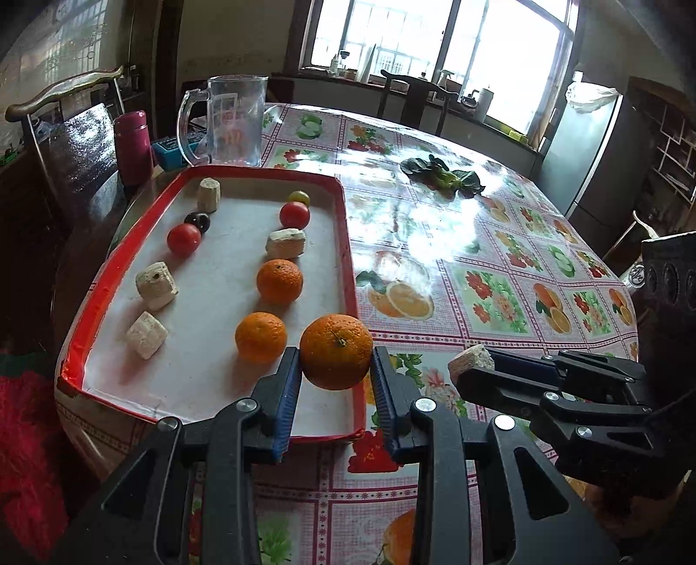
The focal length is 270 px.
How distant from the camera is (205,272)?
0.720 ft

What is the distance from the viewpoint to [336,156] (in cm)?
43.3

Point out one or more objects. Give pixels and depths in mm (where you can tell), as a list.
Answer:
- red tomato (295,215): 261 mm
- red-rimmed tray (131,244): 195 mm
- clear jug (231,124)

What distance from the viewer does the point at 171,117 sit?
1267 millimetres

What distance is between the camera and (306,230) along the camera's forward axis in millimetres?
283

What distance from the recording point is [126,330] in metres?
0.162

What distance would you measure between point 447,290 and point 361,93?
1542 millimetres

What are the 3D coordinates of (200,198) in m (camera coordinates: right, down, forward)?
(-0.148, -0.096, 0.261)

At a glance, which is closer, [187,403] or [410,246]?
[187,403]

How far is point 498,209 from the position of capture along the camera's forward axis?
44.8cm

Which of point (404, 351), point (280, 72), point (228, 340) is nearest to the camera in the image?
point (228, 340)

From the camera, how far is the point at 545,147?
1.261 m

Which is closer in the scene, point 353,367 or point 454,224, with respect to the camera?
point 353,367

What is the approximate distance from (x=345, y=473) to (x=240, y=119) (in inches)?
14.88

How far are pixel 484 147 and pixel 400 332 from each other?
1.786 meters

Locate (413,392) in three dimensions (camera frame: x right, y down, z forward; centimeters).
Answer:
(2.8, 3.8, 8.7)

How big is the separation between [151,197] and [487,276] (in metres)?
0.461

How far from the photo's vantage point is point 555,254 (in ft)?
1.247
